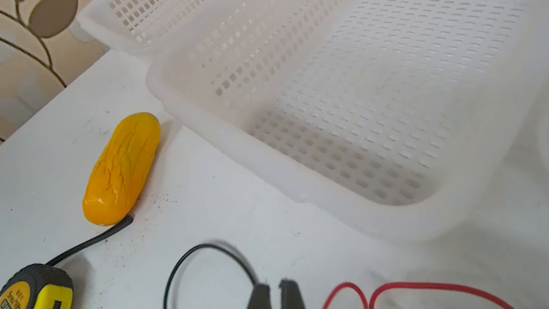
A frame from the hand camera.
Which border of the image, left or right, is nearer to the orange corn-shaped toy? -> Left.
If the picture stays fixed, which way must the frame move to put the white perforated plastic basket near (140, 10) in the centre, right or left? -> Left.
